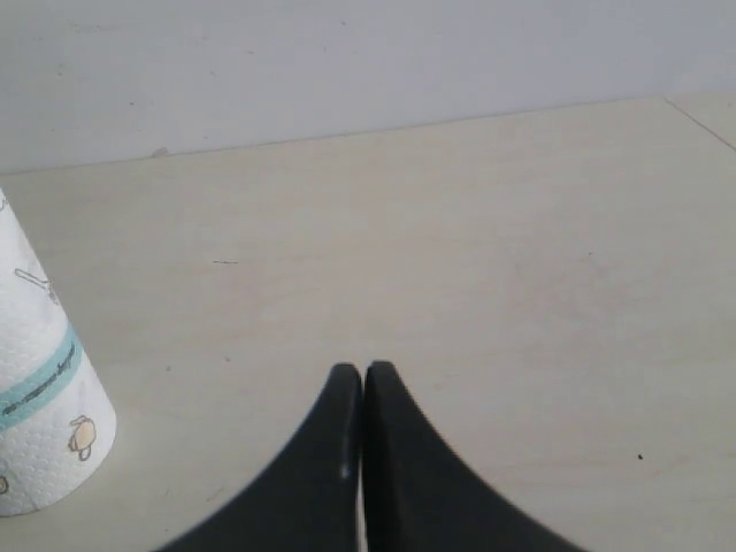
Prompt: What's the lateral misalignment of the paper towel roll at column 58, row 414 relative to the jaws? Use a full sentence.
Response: Measured left/right from the fingertips, the paper towel roll at column 58, row 414 sits 15.7 cm to the left.

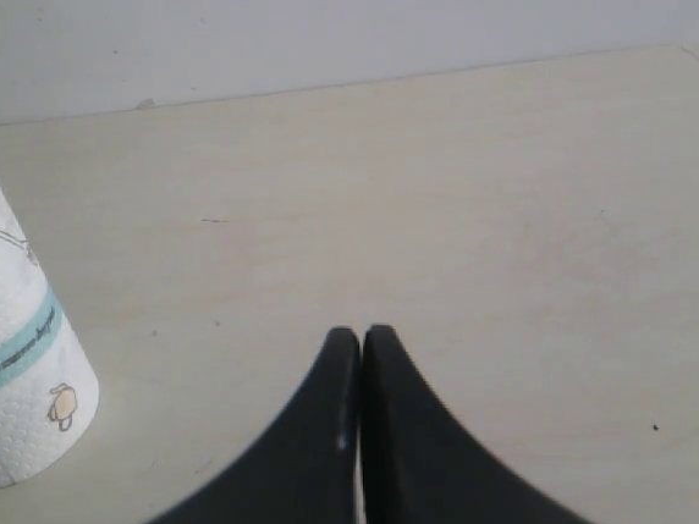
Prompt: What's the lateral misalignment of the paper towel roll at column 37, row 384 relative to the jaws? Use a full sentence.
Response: Measured left/right from the fingertips, the paper towel roll at column 37, row 384 sits 15.7 cm to the left.

